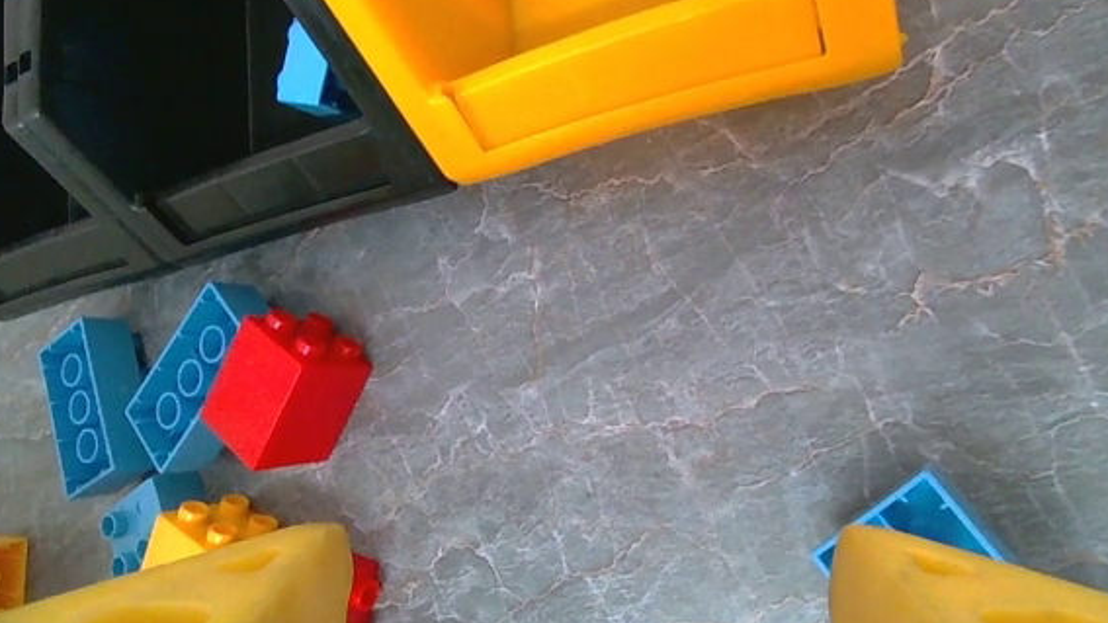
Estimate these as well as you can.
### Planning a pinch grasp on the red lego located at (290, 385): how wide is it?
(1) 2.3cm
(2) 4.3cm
2

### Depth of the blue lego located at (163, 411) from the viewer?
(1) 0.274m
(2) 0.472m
1

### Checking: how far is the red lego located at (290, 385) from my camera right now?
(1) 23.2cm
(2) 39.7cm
1

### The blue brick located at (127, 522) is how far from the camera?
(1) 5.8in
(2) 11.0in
2

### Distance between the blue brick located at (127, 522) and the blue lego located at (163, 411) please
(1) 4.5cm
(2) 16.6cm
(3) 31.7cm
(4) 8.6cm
1

